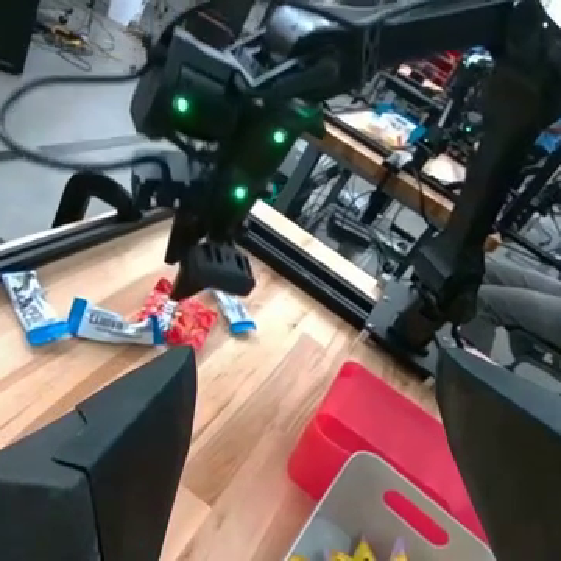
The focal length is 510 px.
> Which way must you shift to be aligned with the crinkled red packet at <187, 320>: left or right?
Left.
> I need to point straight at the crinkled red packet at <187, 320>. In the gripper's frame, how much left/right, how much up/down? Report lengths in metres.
Left 0.10 metres and down 0.16 metres.
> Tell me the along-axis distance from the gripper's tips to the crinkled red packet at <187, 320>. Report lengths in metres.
0.39 metres.
